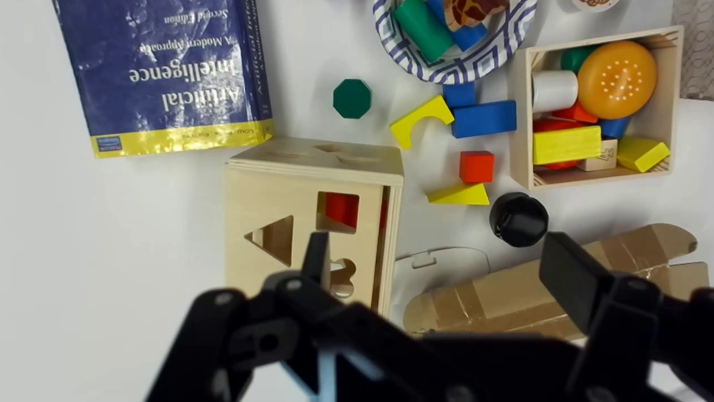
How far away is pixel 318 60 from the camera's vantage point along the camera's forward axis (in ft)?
1.431

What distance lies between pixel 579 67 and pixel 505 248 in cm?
20.4

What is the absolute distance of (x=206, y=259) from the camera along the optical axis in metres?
0.508

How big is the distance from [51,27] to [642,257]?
2.173 ft

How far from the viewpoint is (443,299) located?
1.479 feet

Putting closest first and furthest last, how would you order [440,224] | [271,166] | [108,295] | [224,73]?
[271,166] → [224,73] → [440,224] → [108,295]

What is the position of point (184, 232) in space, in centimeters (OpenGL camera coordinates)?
(-20.8, -3.8, -50.0)

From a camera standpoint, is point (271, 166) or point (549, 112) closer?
point (271, 166)

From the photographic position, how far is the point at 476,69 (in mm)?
395

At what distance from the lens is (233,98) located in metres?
0.405

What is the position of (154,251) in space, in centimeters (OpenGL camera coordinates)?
(-24.9, -6.2, -51.0)

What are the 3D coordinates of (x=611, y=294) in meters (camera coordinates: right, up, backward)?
(0.070, -0.026, -0.112)

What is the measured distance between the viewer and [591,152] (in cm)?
38.5

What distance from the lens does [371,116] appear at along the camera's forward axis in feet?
1.467

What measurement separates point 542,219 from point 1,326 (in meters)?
0.701

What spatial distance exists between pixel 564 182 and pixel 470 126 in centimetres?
10.6

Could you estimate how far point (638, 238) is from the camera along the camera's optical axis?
428 mm

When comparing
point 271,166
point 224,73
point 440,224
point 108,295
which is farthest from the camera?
point 108,295

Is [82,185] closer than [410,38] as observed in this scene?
No

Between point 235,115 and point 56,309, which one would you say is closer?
point 235,115

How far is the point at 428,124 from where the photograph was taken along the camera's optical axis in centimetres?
44.3

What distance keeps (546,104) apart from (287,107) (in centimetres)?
26.2

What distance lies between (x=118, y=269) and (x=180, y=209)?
0.121m
